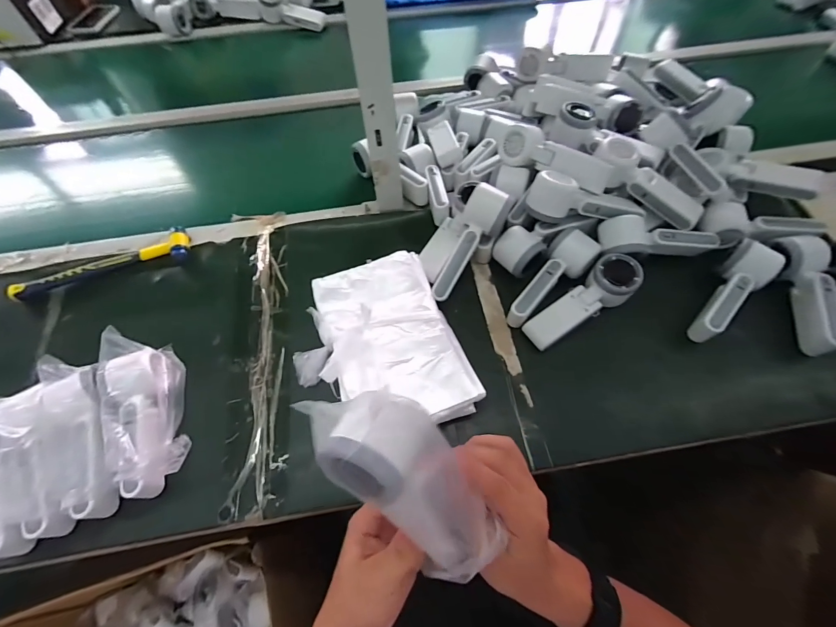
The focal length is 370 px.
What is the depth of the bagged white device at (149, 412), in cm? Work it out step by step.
Endpoints: (112, 326), (124, 498)
Physical span: about 20.1 cm
Span in the image = sqrt((124 - 112)^2 + (498 - 326)^2) = 172 px
Distance = focal length * physical span / span in the image = 370 * 20.1 / 172 = 43.2 cm
